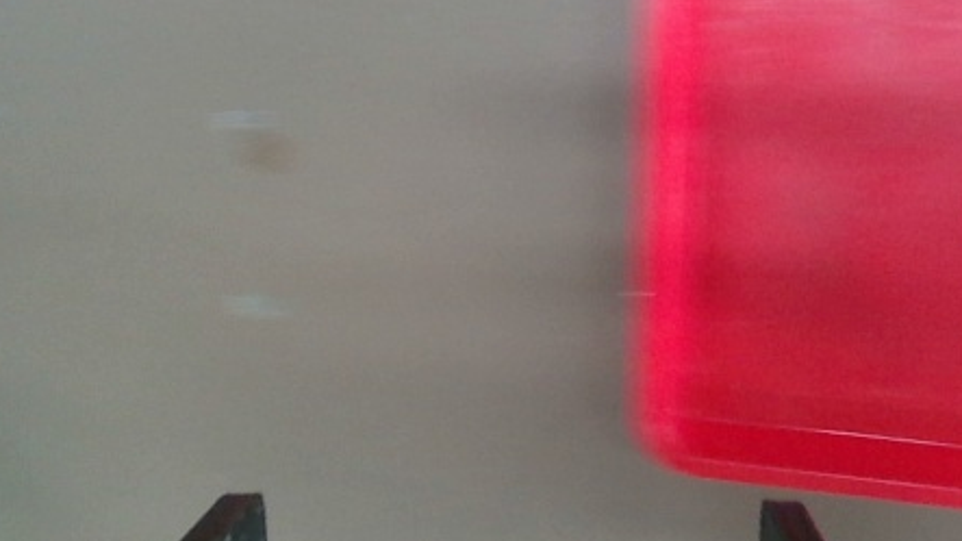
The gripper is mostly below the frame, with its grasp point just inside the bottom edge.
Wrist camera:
fingertip-to-red tray located at (926, 111) lateral offset (centimetres) ... right by 20.3
Tool tip up/down in camera frame to the red tray located at (926, 111) ... up
gripper advance to level with the red tray located at (926, 111) (centimetres) ... 29.9
